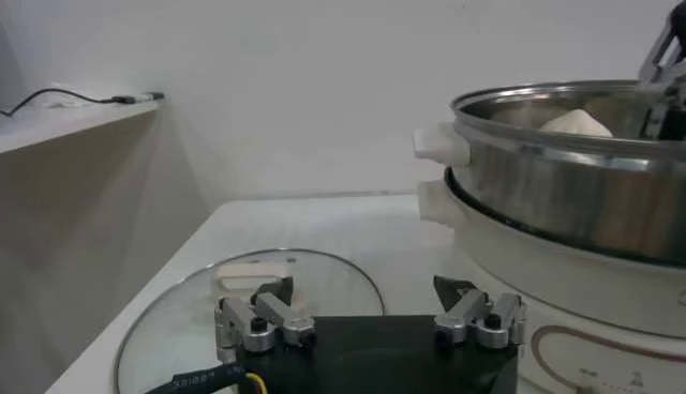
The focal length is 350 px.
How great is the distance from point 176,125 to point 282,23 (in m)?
0.282

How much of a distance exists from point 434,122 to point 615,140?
0.459 metres

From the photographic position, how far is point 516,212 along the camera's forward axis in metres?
0.255

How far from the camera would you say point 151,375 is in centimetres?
33.9

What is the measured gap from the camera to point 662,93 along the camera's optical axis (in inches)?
8.65

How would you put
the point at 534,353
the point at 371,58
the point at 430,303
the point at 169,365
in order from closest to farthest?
the point at 534,353
the point at 169,365
the point at 430,303
the point at 371,58

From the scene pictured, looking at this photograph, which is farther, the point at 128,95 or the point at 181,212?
the point at 181,212

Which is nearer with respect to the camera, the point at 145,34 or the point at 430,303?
the point at 430,303

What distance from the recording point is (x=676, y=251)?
0.656 feet

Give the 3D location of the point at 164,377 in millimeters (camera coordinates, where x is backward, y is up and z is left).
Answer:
(-335, -167, 171)

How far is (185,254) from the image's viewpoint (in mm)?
552

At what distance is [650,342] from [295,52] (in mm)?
593

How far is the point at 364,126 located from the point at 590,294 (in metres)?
0.482

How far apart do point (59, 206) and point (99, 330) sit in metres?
0.352

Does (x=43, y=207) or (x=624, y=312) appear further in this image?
(x=43, y=207)

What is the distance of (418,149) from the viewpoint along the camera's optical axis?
307 mm

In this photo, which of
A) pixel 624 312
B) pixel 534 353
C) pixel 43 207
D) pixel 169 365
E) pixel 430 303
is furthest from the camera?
pixel 43 207

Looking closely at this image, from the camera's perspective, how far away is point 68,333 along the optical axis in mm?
917

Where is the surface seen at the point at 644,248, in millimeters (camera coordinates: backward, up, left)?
(-207, -27, -178)

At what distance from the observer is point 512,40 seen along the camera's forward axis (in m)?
0.581

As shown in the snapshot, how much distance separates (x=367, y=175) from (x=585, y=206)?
490 millimetres

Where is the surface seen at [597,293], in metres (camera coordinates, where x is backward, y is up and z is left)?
(-0.233, -0.060, -0.169)

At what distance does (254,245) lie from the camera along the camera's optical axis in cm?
55.9
